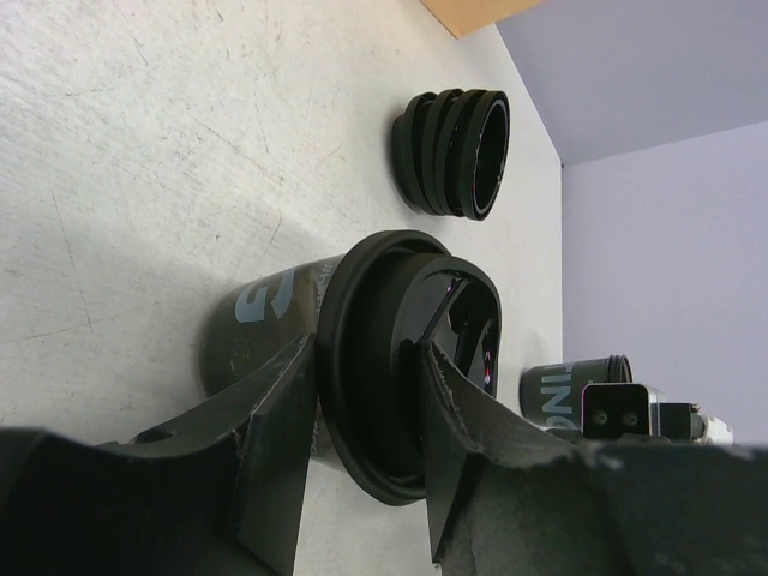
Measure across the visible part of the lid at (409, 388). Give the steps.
True size ~ 8.8 cm
Edges: (409, 232), (409, 502)
Apparent size = 502 - 232 = 270 px
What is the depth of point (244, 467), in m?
0.073
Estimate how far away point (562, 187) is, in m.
0.856
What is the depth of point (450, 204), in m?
0.331
